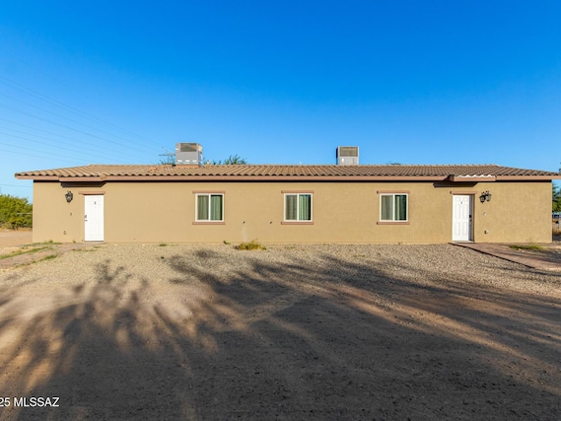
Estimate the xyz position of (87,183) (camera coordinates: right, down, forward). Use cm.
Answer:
(-813, -112, 1410)

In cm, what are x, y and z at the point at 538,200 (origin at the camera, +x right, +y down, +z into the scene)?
(1092, -42, 1358)

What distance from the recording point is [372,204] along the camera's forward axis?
547 inches

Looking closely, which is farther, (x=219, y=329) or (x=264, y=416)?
(x=219, y=329)

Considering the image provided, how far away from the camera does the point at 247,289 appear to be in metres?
6.56

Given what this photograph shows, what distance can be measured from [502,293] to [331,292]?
3156mm

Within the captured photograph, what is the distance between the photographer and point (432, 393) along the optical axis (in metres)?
2.75

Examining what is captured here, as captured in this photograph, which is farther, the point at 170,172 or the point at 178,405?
the point at 170,172

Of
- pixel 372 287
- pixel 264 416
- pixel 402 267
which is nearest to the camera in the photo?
pixel 264 416

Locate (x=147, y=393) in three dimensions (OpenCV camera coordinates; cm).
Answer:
(-113, 156, 283)

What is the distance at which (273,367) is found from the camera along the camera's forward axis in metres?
3.28

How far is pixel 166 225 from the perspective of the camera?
46.4 ft

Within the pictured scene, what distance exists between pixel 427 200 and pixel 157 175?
11443 millimetres

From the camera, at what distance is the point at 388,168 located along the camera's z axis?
16611 mm

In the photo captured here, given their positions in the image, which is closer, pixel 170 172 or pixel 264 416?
pixel 264 416

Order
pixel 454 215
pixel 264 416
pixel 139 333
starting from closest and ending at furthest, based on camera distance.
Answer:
1. pixel 264 416
2. pixel 139 333
3. pixel 454 215

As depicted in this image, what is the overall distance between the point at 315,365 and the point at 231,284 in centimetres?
396

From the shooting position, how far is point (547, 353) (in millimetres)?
3473

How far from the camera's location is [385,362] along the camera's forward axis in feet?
11.0

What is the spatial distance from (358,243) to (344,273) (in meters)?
6.19

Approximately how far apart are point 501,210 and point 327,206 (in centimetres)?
737

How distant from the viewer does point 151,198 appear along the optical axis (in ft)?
46.4

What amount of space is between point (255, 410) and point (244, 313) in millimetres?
2519
